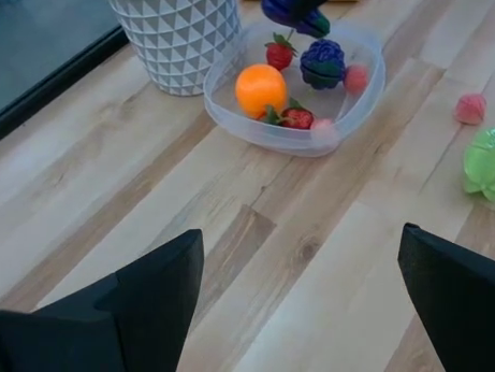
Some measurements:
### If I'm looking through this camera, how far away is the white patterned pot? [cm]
34.6

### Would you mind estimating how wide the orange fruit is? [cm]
5.1

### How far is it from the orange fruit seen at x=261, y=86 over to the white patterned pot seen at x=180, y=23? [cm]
10.3

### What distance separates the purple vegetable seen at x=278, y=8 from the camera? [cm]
29.8

